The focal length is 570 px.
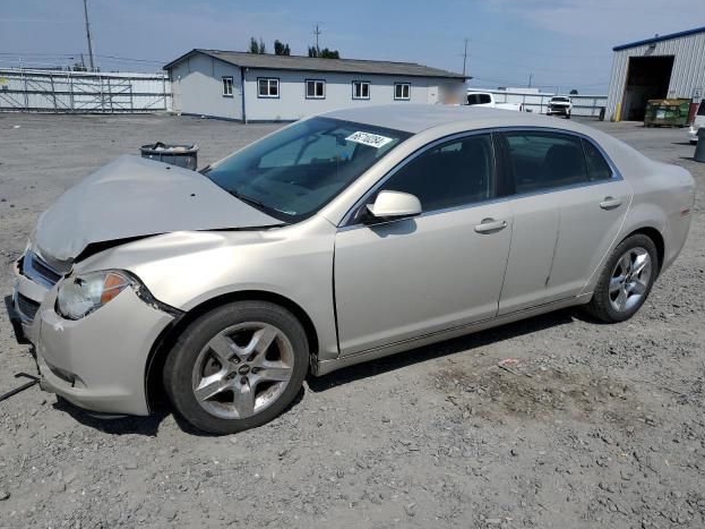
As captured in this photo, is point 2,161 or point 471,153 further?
point 2,161

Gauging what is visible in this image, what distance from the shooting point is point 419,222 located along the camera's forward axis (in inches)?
128

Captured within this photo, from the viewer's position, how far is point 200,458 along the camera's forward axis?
9.31 ft

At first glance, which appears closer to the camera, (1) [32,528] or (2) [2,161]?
(1) [32,528]

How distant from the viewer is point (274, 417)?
313 cm

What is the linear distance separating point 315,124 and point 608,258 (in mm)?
2367

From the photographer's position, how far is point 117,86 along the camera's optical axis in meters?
37.4

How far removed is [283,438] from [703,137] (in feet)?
53.5

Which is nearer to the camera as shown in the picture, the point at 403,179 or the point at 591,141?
the point at 403,179

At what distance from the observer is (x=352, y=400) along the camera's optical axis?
11.1 feet

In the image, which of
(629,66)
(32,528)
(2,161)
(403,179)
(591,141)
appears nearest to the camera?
(32,528)

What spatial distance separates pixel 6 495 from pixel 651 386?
367cm

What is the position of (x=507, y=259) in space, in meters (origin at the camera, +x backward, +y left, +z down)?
(-3.60, -0.98, -0.03)

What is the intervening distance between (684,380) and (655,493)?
1333mm

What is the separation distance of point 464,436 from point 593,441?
0.70 m

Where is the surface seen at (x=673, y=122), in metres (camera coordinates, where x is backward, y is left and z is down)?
(-31.25, -17.74, -7.81)

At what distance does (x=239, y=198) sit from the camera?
3433mm

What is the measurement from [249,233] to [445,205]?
1.20m

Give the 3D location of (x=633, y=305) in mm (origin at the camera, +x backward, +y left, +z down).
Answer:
(-4570, -2267, 329)

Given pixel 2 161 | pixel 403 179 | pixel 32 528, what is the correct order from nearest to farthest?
pixel 32 528
pixel 403 179
pixel 2 161

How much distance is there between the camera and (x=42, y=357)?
9.19 feet

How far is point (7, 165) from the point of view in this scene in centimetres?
1194

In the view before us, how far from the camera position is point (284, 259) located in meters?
2.86
